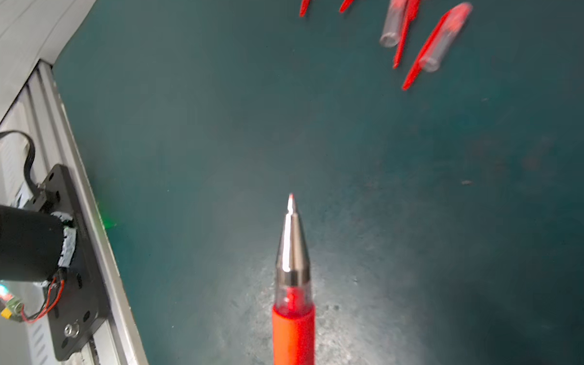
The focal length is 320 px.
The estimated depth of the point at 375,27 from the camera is 23 cm.
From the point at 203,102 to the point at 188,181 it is 7 cm.
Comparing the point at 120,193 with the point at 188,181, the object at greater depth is the point at 120,193.
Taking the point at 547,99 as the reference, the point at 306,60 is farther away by 8 cm.
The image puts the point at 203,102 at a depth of 29 cm.
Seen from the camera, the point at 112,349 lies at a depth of 26 cm.
